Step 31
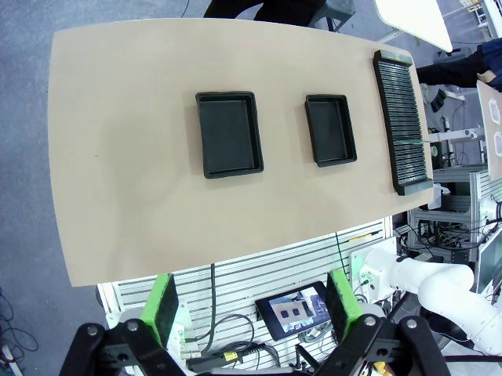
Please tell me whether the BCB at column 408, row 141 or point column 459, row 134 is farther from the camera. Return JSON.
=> {"estimate": "point column 459, row 134"}
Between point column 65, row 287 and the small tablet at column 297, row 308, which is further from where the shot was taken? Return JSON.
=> {"estimate": "point column 65, row 287"}
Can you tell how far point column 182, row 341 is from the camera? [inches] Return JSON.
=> {"estimate_in": 27.4}
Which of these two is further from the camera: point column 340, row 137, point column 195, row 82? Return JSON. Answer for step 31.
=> {"estimate": "point column 340, row 137"}
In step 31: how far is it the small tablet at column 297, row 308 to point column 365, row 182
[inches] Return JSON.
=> {"estimate_in": 17.0}
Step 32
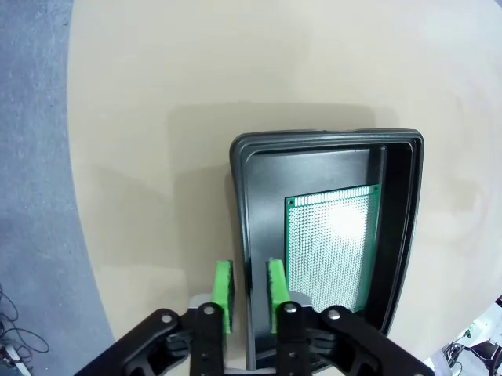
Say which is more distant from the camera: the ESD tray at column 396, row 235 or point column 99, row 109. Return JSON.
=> {"estimate": "ESD tray at column 396, row 235"}
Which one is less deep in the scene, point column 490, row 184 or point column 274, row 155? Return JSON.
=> {"estimate": "point column 274, row 155"}
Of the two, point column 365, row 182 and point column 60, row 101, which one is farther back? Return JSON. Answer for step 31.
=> {"estimate": "point column 365, row 182"}
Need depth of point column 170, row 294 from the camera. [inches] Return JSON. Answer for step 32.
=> {"estimate_in": 6.8}
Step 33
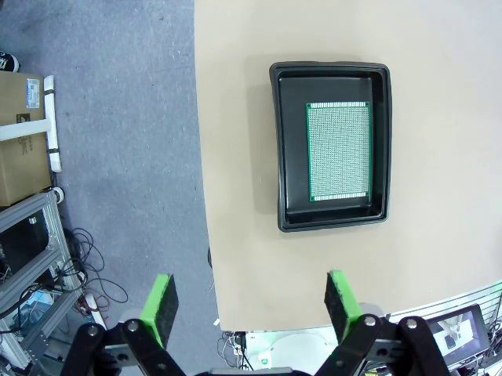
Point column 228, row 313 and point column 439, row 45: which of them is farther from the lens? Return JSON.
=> {"estimate": "point column 228, row 313"}
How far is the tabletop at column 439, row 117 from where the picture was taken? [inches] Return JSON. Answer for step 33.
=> {"estimate_in": 12.5}
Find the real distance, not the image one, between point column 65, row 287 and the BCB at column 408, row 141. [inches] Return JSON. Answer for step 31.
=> {"estimate_in": 68.1}
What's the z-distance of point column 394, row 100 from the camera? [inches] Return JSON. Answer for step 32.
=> {"estimate_in": 7.6}
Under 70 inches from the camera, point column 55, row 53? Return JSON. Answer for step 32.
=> {"estimate": true}
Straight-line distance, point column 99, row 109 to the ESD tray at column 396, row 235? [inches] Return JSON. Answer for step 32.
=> {"estimate_in": 8.5}
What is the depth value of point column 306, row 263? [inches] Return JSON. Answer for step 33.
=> {"estimate_in": 14.7}
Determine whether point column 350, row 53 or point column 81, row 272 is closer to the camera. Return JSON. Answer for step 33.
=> {"estimate": "point column 350, row 53"}
